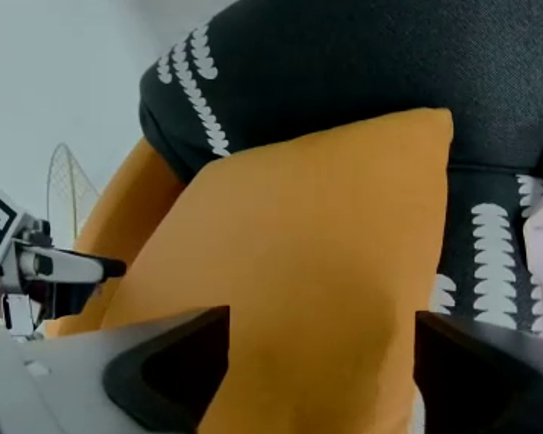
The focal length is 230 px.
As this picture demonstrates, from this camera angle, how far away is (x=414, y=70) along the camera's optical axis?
198 mm

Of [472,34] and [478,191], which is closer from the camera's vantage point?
[472,34]

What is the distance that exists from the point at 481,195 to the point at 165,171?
0.68 metres

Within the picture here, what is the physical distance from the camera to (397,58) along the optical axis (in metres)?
0.20

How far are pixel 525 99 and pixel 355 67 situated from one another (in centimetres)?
21.1

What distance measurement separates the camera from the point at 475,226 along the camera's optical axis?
0.21m

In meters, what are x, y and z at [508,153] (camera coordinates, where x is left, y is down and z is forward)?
(-0.305, -0.083, 0.193)

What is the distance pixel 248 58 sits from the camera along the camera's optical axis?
0.31 meters

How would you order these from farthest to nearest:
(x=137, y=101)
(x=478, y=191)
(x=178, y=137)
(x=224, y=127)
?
1. (x=137, y=101)
2. (x=178, y=137)
3. (x=224, y=127)
4. (x=478, y=191)

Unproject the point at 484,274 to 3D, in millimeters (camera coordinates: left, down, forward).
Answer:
(-233, 70, 185)

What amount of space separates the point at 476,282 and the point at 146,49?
75.3 cm

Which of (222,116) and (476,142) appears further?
(222,116)

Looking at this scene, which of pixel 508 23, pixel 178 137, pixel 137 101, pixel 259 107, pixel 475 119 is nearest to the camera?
pixel 508 23

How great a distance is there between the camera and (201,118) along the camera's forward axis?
436mm

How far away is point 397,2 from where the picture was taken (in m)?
0.16

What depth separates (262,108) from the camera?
1.154 ft

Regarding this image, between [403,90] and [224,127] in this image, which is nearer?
[403,90]

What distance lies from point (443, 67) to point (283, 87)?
21.6 cm

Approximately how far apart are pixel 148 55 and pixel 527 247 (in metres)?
0.79

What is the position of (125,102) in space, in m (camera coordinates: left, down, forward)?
(0.482, -0.350, 0.659)

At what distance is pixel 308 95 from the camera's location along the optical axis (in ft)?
0.97

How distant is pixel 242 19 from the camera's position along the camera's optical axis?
0.28 m

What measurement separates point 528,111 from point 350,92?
0.23 m
